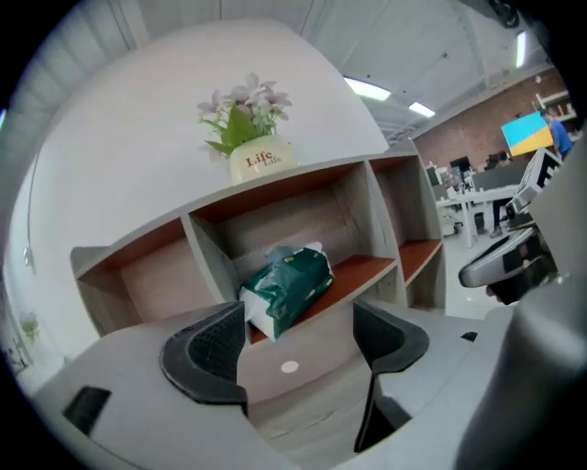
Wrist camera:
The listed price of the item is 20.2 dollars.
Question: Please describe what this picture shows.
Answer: The picture shows a two-fingered gripper in front of a grey and reddish-brown shelf unit that holds a green and white package, with a pot of flowers on top and an office-like area in the background.

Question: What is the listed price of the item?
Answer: The listed price of the item is 20.2 dollars.

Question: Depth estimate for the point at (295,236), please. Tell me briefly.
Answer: Somewhere near 32.1 cm.

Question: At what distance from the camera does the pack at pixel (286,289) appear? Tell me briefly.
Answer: 17.0 cm or so.

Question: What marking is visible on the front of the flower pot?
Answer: The flower pot bears the word "Life" in dark lettering.

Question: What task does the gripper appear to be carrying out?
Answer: The gripper appears to be picking up or placing a green and white package at a shelf.

